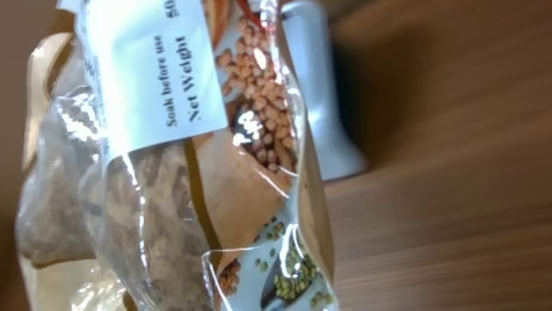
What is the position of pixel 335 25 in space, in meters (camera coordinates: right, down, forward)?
(0.055, -0.122, 0.429)

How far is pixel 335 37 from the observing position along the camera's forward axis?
0.422 meters

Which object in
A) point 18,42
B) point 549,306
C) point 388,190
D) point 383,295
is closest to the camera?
point 549,306

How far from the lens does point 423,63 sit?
1.134 feet

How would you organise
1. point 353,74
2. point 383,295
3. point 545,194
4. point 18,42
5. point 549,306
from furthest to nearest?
point 18,42, point 353,74, point 383,295, point 545,194, point 549,306

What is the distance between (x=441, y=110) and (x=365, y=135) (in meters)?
0.059

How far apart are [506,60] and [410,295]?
16.5cm

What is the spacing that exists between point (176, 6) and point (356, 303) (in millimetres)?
269

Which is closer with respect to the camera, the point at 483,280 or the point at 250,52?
the point at 250,52

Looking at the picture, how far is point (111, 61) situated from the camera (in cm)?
8.0

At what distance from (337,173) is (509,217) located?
0.125 metres

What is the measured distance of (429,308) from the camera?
27.1 centimetres

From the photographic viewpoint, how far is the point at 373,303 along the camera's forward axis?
295 millimetres

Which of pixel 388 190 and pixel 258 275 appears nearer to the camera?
pixel 258 275

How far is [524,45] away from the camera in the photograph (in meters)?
0.301

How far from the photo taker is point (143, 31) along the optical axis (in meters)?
0.078

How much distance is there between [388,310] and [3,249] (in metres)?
0.844

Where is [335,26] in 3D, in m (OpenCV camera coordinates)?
(0.055, -0.120, 0.428)

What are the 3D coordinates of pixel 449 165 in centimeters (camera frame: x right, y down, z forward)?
(11.4, 0.7, 30.0)

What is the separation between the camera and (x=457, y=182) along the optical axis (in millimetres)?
292

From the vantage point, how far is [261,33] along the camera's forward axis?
75 millimetres

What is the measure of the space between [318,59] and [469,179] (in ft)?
0.433

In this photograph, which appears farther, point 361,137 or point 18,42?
point 18,42
